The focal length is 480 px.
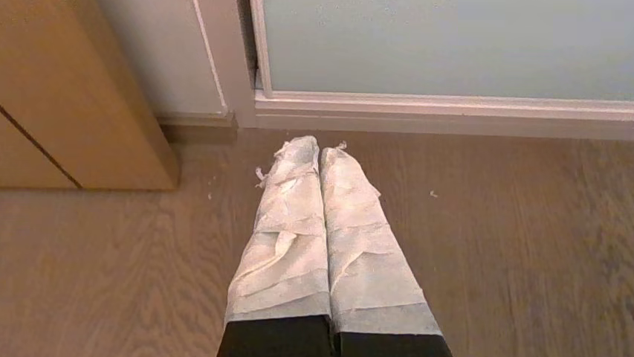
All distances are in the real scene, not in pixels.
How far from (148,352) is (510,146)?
0.632 metres

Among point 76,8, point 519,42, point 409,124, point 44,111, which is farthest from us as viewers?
point 409,124

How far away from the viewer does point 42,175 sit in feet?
2.178

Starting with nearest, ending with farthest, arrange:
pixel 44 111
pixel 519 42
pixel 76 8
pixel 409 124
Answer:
pixel 76 8, pixel 44 111, pixel 519 42, pixel 409 124

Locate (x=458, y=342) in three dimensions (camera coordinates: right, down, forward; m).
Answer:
(0.189, 0.221, 0.668)

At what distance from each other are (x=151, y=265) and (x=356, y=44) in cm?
42.6

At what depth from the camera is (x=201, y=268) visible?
69.4 centimetres

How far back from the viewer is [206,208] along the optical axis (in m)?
0.734

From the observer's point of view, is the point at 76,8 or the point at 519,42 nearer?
the point at 76,8

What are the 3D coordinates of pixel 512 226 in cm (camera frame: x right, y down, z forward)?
(28.6, 7.1, 74.3)

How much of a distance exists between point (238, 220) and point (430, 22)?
0.382 m

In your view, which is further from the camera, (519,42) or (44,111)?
(519,42)

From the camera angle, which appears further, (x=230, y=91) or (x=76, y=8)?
(x=230, y=91)

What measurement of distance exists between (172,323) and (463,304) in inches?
16.03

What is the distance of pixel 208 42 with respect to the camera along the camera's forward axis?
0.599 meters

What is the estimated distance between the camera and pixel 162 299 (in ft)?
2.205

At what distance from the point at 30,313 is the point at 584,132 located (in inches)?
34.70

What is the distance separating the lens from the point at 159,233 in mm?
712

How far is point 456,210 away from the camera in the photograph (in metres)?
0.750

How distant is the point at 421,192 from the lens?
76.1cm

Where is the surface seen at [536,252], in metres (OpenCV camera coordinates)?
(0.313, 0.107, 0.727)

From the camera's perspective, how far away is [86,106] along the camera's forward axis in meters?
0.505

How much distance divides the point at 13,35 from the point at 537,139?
29.22 inches
